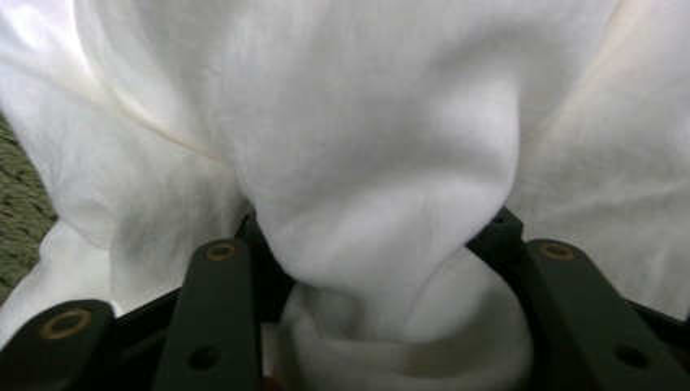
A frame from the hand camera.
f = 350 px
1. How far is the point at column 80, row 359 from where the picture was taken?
5.0 centimetres
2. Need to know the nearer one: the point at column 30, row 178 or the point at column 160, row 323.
The point at column 160, row 323
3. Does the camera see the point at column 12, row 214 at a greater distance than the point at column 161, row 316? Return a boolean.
True
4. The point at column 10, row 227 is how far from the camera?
16.1 centimetres
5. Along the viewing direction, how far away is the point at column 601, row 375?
4.8 centimetres
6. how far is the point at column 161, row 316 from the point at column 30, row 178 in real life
14.7 centimetres
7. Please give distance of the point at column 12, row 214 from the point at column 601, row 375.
22.0 centimetres
